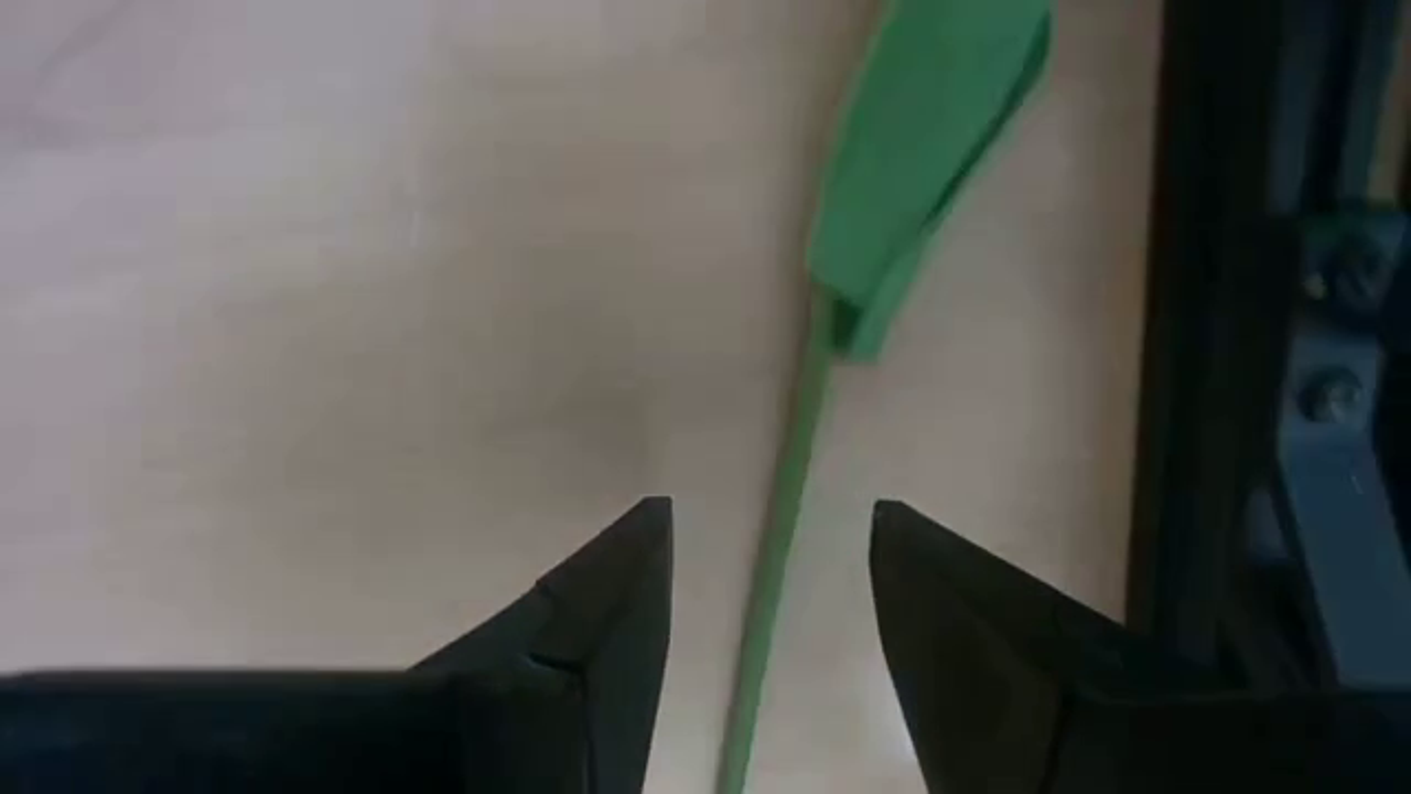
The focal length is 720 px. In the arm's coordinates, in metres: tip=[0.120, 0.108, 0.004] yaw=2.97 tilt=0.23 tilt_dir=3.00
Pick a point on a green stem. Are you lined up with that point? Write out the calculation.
Green stem: at (777, 530)
Where the gripper would land: (743, 475)
Error right in the picture ≈ 0.006 m
Error up in the picture ≈ -0.011 m
Picture right, in the arm's axes = (cos(yaw), sin(yaw)) = (cos(2.97), sin(2.97)) = (-0.985, 0.171)
Picture up, in the arm's axes = (-sin(yaw), cos(yaw)) = (-0.171, -0.985)
Move = error right × picture right + error up × picture up = 0.006 × (-0.985, 0.171) + (-0.011) × (-0.171, -0.985) = (-0.004, 0.012) m
Goal = tip + move = (0.120, 0.108) + (-0.004, 0.012) = (0.116, 0.120) m
Distance to move = √((-0.004)² + 0.012²) = 0.013 m
Lined up (within 0.02 m)? 0.013 < 0.02, so yes
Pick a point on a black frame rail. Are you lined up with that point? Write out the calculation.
Black frame rail: at (1235, 331)
Where the gripper would land: (743, 475)
Error right in the picture ≈ 0.083 m
Error up in the picture ≈ 0.026 m
Picture right, in the arm's axes = (cos(yaw), sin(yaw)) = (cos(2.97), sin(2.97)) = (-0.985, 0.171)
Picture up, in the arm's axes = (-sin(yaw), cos(yaw)) = (-0.171, -0.985)
Move = error right × picture right + error up × picture up = 0.083 × (-0.985, 0.171) + 0.026 × (-0.171, -0.985) = (-0.086, -0.011) m
Goal = tip + move = (0.120, 0.108) + (-0.086, -0.011) = (0.034, 0.097) m
Distance to move = √((-0.086)² + (-0.011)²) = 0.087 m
Lined up (within 0.02 m)? 0.087 ≥ 0.02, so no
